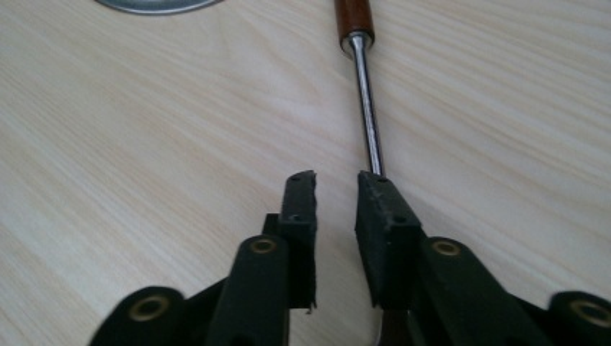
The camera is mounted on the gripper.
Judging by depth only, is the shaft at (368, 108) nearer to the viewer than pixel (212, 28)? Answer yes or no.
Yes.
